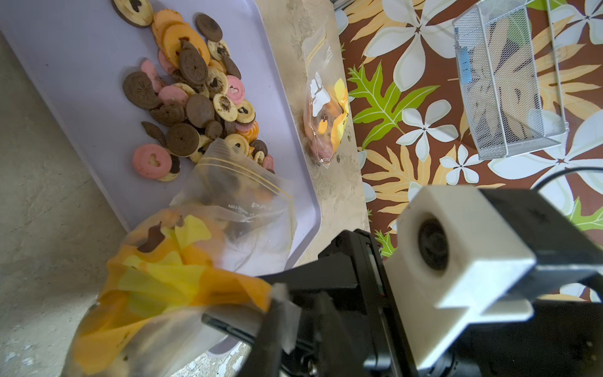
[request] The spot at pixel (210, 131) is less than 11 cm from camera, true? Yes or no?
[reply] no
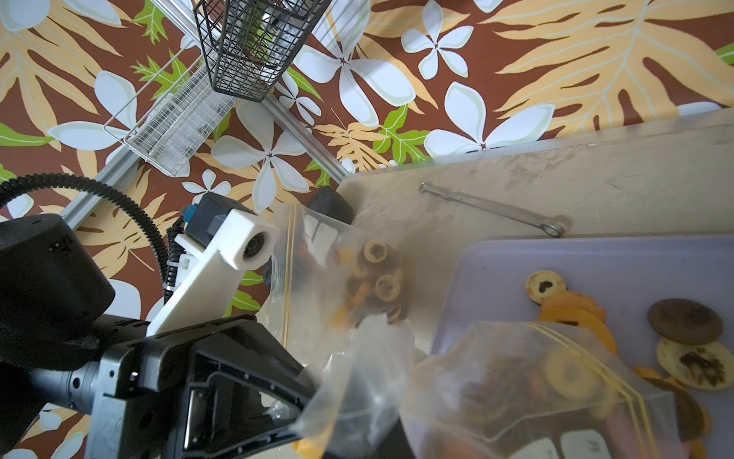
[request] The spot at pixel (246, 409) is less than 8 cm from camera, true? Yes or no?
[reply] no
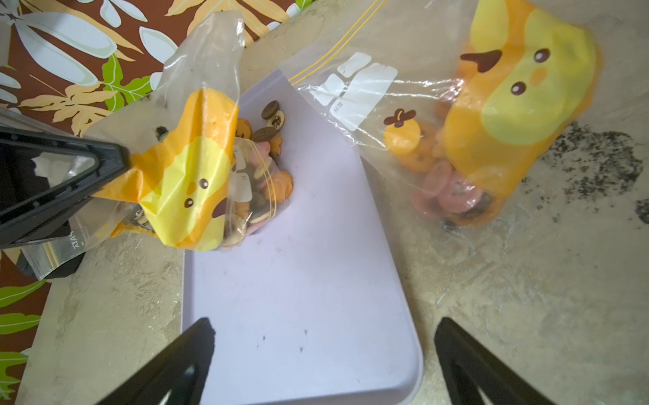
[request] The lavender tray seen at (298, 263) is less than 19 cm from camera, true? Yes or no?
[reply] no
